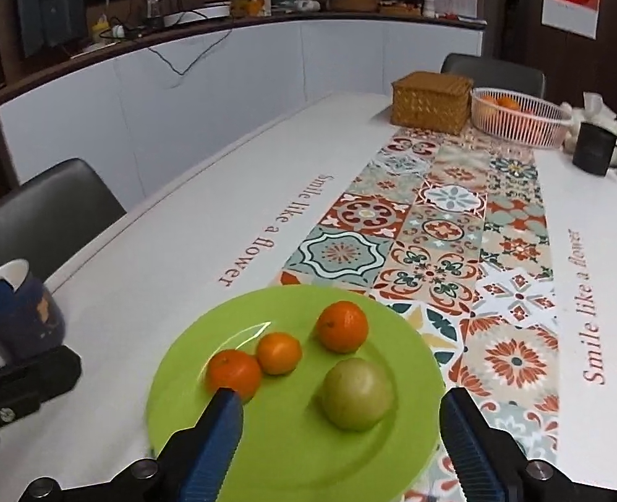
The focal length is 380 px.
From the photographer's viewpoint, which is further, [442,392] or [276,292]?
[276,292]

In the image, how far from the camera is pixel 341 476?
0.213m

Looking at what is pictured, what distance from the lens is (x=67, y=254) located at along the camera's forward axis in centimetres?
48.9

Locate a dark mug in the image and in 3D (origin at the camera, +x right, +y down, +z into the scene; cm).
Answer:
(33,311), at (-26.5, 4.9, 29.2)

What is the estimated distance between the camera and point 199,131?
1310 millimetres

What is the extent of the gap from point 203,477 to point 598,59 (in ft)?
8.058

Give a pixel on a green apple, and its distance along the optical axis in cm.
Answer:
[358,393], 23.0 cm

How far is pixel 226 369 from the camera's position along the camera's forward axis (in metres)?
0.259

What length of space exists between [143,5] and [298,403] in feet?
5.577

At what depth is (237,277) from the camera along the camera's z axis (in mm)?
401

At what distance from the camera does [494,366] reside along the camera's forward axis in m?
0.283

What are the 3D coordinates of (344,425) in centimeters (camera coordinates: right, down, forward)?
(2.3, 11.6, 23.6)

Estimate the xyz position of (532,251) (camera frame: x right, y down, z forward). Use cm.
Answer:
(27.2, -0.5, 40.9)

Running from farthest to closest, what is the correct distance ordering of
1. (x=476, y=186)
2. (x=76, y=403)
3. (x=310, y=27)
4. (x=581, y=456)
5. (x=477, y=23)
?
(x=310, y=27)
(x=477, y=23)
(x=476, y=186)
(x=76, y=403)
(x=581, y=456)

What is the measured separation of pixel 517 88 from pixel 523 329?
105.3cm

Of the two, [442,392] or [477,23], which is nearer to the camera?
[442,392]

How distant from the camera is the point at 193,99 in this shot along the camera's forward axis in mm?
1237

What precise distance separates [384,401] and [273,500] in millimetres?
98

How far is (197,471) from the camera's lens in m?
0.077

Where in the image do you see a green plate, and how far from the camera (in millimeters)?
(274, 460), 231 millimeters
